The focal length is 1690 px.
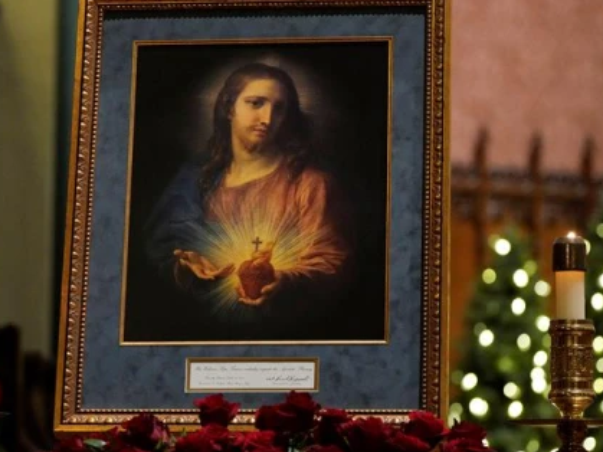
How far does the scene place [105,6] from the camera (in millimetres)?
2666

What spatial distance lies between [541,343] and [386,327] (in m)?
9.54

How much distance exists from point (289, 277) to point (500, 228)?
11.6 metres

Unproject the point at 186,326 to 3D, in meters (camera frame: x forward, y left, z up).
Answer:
(2.52, 0.17, -0.15)

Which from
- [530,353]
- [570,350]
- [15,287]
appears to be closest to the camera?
[570,350]

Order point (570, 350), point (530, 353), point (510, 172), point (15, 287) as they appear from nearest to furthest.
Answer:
point (570, 350)
point (15, 287)
point (530, 353)
point (510, 172)

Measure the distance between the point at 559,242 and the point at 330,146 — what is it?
1.33ft

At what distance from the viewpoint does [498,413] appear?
38.1 feet

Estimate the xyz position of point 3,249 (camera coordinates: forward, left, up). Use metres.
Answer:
(6.88, 1.21, -0.10)

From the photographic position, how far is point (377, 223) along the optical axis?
253 cm

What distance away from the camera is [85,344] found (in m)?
2.50

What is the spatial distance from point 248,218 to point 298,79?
230 mm

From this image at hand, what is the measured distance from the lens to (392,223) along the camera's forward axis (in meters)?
2.53

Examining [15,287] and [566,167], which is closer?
[15,287]

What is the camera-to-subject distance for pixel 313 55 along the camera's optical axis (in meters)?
2.64

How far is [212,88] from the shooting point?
2.63m

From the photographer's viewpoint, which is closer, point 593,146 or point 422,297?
point 422,297

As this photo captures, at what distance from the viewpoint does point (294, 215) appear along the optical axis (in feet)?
8.36

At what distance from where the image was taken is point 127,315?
2535 millimetres

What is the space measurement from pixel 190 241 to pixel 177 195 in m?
0.08

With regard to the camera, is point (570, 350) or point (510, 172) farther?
point (510, 172)

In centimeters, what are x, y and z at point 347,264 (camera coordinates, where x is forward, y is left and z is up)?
(252, -7, -6)

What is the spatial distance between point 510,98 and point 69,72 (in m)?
10.5
